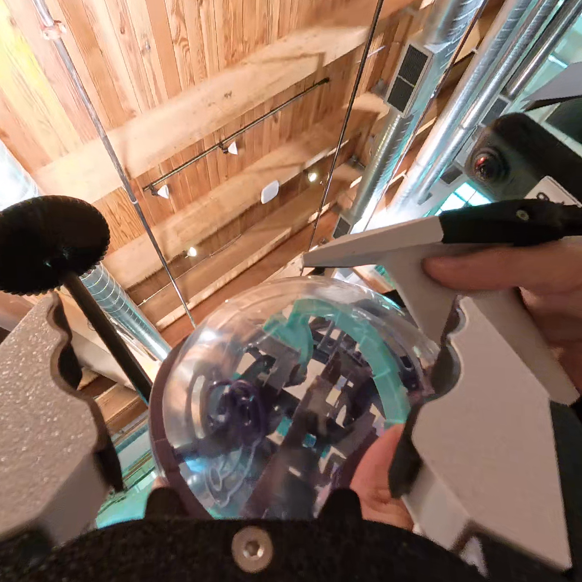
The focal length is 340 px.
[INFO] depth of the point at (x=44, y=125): 2.23 m
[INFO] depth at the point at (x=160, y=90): 2.67 m
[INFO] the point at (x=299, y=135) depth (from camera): 4.47 m
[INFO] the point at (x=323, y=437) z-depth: 0.14 m
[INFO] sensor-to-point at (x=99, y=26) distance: 2.10 m
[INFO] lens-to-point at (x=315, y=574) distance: 0.05 m
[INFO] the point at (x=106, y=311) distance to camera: 2.87 m
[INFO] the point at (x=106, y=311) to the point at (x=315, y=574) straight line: 3.28 m
